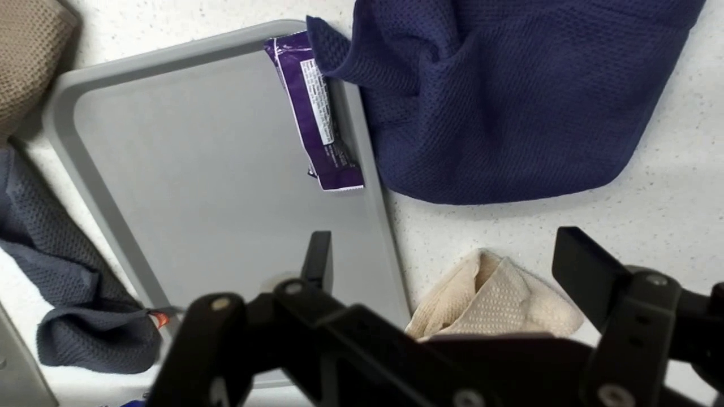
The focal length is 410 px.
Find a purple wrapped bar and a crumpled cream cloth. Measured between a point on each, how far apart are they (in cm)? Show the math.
Purple wrapped bar: pixel (308, 113), depth ≈ 34.7 cm
Crumpled cream cloth: pixel (498, 300), depth ≈ 40.7 cm
Offset across the image ≈ 24.8 cm
Depth offset = 40.7 − 34.7 = 6.0 cm
Straight-line distance = √(offset across the image² + depth offset²) = √(24.8² + 6.0²) = 25.5 cm
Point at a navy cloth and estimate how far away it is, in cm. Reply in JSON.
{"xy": [509, 113], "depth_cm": 35.1}
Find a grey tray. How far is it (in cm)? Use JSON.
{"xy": [215, 170], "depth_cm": 41.4}
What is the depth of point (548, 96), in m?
0.341
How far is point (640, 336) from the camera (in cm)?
8.4
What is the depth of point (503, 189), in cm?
37.0
